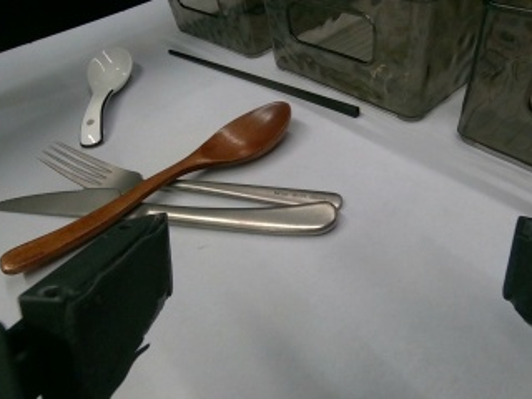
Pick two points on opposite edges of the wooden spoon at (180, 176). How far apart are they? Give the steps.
Real span ≈ 17.5 cm
Opposite edges: (14, 273), (289, 113)
Span in the image = sqrt((289 - 14)^2 + (273 - 113)^2) = 318 px
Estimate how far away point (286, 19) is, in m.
0.27
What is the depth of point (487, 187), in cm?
18.9
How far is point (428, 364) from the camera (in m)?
0.13
